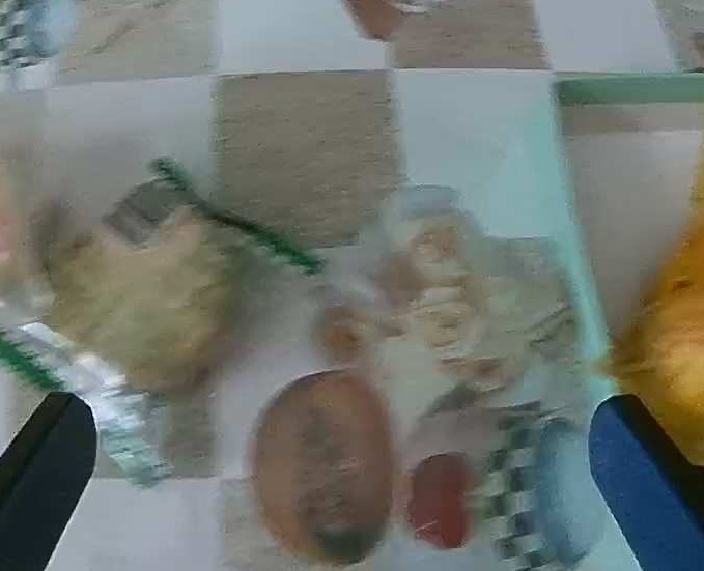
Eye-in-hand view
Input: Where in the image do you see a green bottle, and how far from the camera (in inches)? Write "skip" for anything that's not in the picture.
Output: skip
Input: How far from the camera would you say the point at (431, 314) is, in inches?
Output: Depth: 7.2 inches.
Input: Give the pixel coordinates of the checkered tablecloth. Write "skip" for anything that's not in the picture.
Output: (311, 145)
